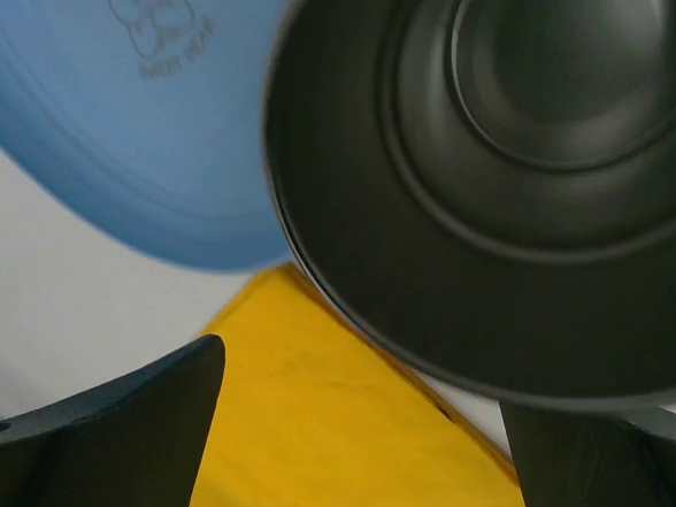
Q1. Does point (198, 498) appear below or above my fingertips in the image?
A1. below

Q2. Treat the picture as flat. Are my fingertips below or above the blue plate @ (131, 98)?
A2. below

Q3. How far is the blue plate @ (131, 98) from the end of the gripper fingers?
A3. about 0.133 meters

